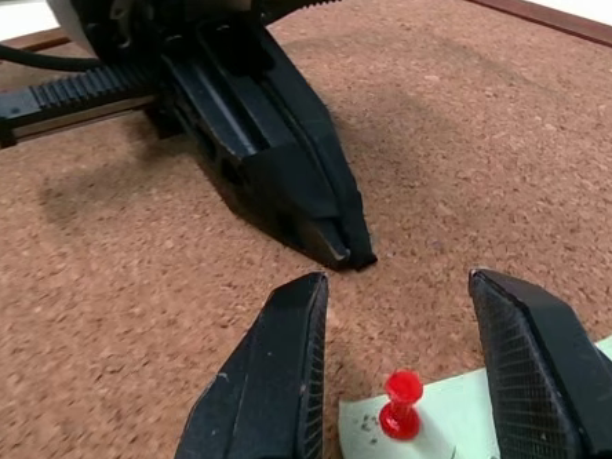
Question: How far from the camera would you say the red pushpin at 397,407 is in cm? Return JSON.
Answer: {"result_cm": 9.8}

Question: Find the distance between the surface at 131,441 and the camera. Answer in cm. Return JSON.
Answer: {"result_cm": 10.5}

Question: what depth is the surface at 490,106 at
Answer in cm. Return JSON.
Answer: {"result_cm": 19.5}

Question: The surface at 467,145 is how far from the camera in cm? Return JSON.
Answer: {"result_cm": 17.7}

